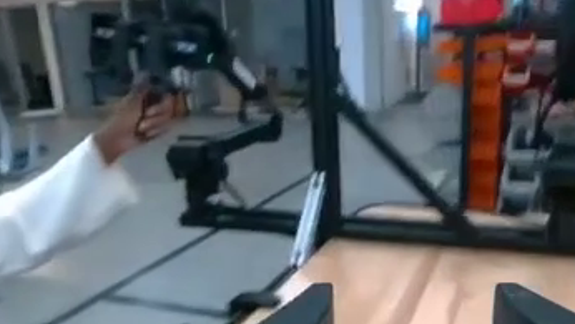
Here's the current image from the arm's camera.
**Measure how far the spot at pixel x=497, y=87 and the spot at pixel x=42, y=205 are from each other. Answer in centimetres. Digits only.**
213.5

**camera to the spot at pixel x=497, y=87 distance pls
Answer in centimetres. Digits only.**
238.2

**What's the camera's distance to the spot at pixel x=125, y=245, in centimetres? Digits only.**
344.8

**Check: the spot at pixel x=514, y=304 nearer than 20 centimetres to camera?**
yes

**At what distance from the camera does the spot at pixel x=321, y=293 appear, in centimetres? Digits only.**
9.7

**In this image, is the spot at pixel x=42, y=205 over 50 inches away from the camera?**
no

